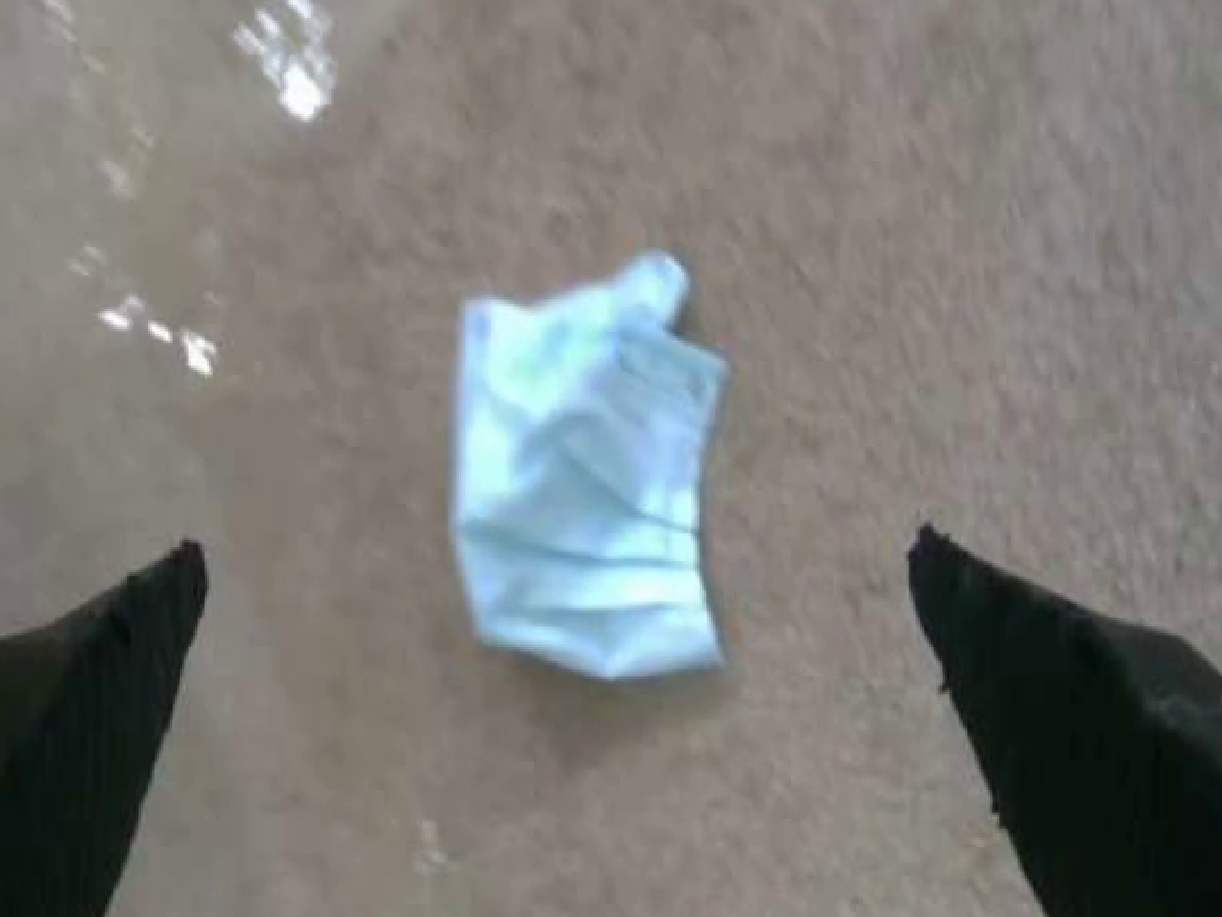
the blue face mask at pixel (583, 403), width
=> approximately 78 mm
